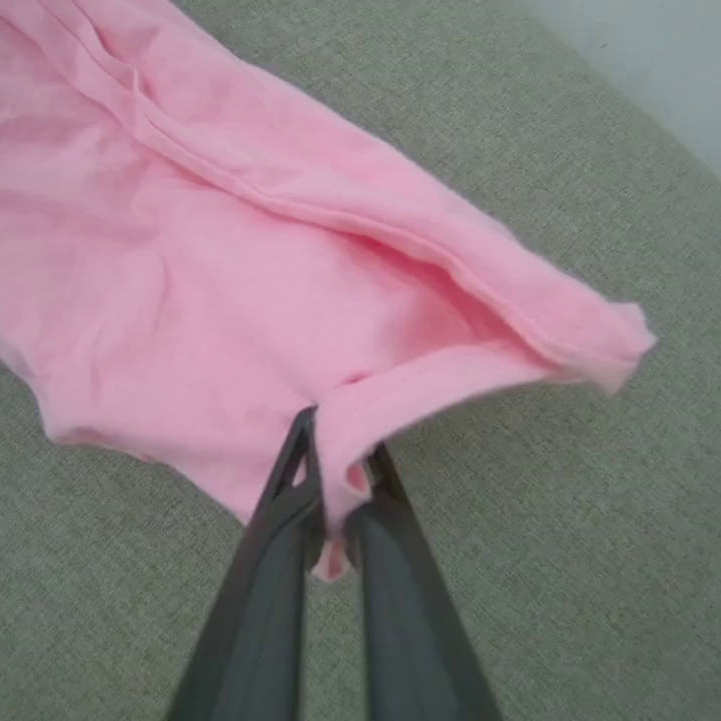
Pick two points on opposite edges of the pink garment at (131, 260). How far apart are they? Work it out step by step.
True size ≈ 13.2 cm
Opposite edges: (39, 404), (256, 68)
Size in the image = √((256 − 39)² + (404 − 68)²) = 400 px
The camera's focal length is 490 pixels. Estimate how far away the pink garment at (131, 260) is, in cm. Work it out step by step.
Depth = focal length × true size / size in the image = 490 × 13.2 / 400 = 16.2 cm
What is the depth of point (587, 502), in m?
0.19
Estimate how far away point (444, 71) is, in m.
0.25
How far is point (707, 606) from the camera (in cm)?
18.9
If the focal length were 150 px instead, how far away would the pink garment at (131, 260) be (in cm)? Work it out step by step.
Depth = focal length × true size / size in the image = 150 × 13.2 / 400 = 5.0 cm
